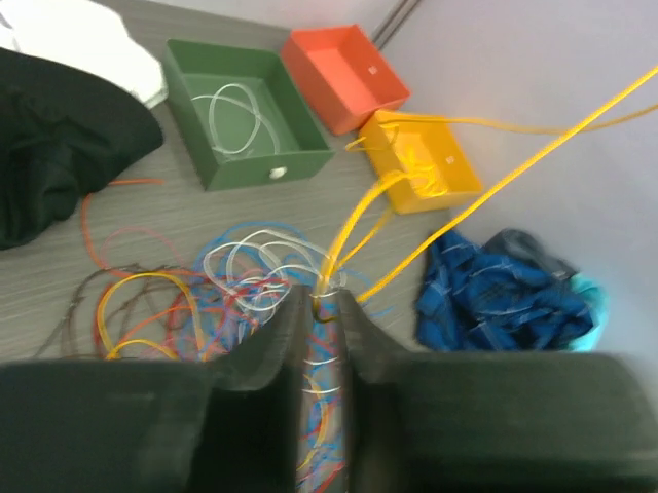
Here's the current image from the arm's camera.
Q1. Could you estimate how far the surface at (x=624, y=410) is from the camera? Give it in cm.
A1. approximately 3.2 centimetres

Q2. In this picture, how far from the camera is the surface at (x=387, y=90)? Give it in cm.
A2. approximately 80.7 centimetres

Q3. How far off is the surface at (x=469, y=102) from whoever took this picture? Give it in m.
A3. approximately 0.786 metres

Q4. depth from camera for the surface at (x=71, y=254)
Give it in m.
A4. approximately 0.388 metres

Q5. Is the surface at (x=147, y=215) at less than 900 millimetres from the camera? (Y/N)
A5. Y

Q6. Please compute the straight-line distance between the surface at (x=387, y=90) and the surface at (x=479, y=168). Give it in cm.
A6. approximately 24.1 centimetres

